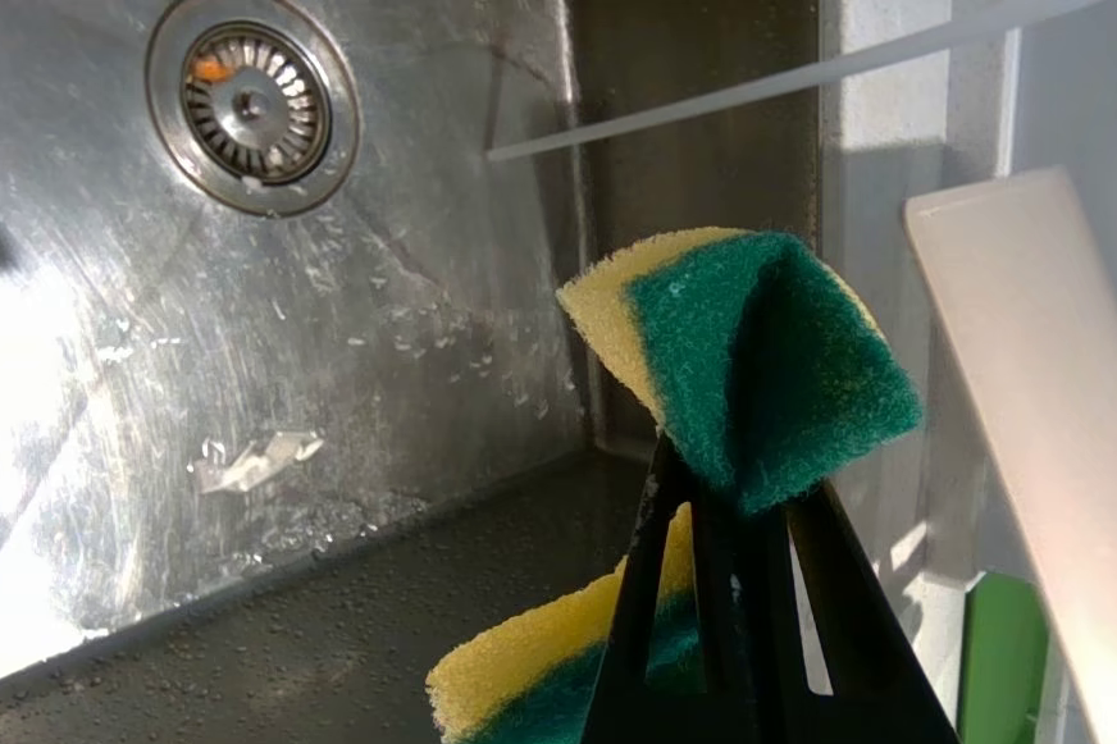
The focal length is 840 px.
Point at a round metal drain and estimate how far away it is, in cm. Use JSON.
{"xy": [249, 78], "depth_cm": 45.7}
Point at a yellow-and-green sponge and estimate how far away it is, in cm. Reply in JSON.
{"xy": [733, 331], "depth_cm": 10.9}
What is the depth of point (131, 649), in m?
0.439
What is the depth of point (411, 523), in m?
0.568
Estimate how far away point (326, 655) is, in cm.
43.6
